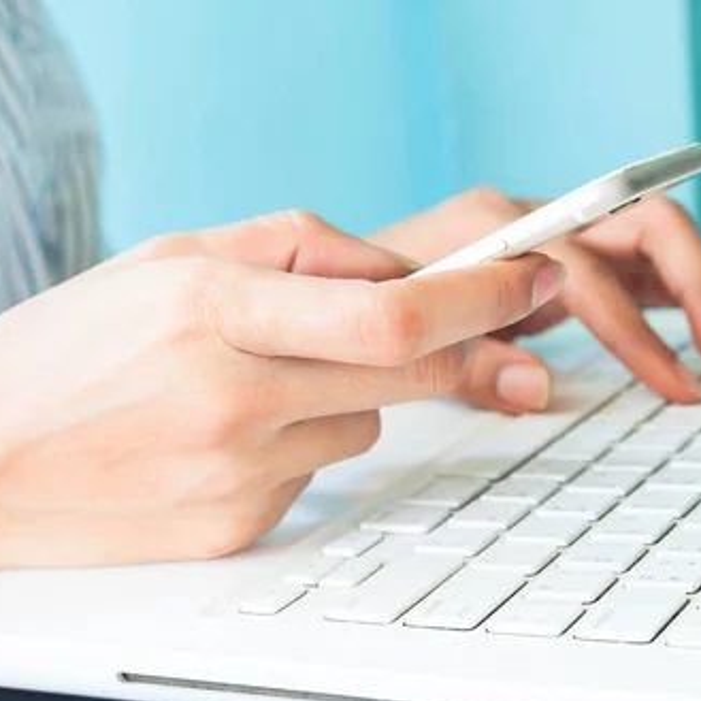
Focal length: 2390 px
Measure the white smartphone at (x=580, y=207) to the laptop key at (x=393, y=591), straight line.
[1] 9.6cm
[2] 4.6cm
1
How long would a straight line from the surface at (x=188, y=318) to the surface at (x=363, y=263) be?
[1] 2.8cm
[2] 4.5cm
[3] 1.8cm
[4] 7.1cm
4
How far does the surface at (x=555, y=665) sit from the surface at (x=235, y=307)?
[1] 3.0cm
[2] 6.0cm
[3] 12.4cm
3
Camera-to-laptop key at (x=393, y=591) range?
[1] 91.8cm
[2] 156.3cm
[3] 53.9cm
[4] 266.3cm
3
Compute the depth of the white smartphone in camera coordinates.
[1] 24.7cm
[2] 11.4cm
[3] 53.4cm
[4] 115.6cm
3
